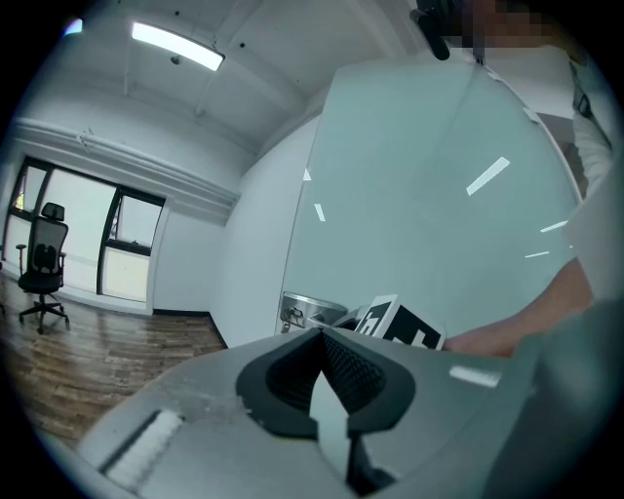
Relative to the camera, point (x=243, y=236) sits at a depth of 1.4 metres.
The real-world distance between point (x=237, y=128) and point (x=261, y=167) is approximately 1.3 metres.
From the viewpoint of this photo, point (x=261, y=167) is 1.6 metres away.
The depth of point (x=309, y=336) is 0.1 metres.
The 3D distance between point (x=214, y=298) and point (x=243, y=236) comes to 1.2 metres.
By my estimate, point (x=214, y=298) is 1.9 metres from the camera.
The depth of point (x=213, y=322) is 1.8 metres.
